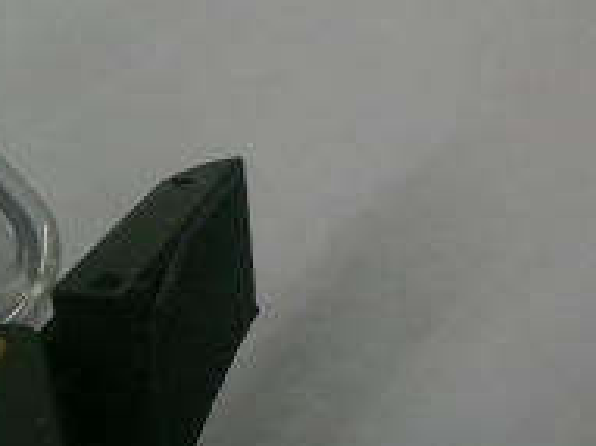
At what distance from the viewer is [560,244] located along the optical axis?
0.519ft

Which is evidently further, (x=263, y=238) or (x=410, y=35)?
(x=410, y=35)

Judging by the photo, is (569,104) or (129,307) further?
(569,104)

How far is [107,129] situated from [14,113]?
0.065 ft

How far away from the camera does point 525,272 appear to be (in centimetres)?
15.5

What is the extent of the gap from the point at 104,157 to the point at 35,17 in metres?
0.042

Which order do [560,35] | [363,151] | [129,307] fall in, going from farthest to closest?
[560,35] > [363,151] > [129,307]

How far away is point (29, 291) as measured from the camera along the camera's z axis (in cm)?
13.9

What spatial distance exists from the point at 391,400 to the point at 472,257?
38mm

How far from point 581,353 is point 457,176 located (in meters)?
0.051

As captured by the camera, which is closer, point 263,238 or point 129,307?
point 129,307

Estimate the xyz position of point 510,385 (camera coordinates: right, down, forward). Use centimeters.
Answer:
(4.6, 3.6, 14.4)

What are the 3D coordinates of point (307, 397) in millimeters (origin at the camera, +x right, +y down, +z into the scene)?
(3, 35, 141)

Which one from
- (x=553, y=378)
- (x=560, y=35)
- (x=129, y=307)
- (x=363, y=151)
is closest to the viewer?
(x=129, y=307)

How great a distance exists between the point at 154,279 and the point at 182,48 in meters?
0.109

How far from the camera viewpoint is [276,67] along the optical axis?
172 mm

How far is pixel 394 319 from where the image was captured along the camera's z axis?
148mm

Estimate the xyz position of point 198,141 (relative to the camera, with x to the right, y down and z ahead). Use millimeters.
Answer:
(-22, -19, 162)

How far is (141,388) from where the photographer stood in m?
0.074

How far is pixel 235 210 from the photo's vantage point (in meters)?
0.096

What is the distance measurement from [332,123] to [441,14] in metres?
0.049

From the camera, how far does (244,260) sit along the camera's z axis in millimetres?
101

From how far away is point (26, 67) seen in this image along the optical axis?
166 mm
